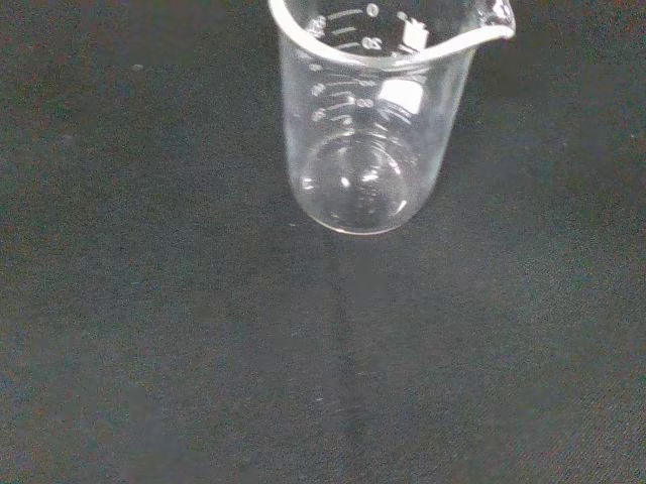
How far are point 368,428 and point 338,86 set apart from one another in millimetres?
93

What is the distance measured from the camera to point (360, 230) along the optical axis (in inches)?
7.97

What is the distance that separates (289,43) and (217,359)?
0.299ft

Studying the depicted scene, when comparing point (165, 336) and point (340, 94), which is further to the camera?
point (165, 336)

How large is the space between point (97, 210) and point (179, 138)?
0.039 metres

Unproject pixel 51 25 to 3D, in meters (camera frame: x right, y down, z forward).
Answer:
(-0.110, -0.088, 0.250)

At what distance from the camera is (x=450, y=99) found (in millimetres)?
161

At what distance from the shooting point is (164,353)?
18.1cm

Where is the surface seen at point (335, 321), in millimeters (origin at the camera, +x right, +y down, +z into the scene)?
(3, 24, 188)

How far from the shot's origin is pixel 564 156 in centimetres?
22.3

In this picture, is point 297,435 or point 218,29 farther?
point 218,29

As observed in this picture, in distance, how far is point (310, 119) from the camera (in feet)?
0.552

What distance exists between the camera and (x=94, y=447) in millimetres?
167

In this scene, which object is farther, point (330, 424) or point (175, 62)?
point (175, 62)

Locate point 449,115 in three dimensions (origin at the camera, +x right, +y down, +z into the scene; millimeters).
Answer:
(34, -35, 170)

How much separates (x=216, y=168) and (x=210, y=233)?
0.087 ft

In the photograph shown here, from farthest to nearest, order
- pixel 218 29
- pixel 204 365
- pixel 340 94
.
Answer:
pixel 218 29
pixel 204 365
pixel 340 94

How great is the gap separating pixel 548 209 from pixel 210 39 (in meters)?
0.146

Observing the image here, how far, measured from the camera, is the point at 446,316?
19.0 centimetres

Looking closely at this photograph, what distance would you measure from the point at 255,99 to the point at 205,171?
38mm

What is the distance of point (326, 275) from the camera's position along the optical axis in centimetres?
19.6

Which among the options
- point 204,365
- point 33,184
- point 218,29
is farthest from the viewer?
point 218,29

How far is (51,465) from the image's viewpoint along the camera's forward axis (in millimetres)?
165
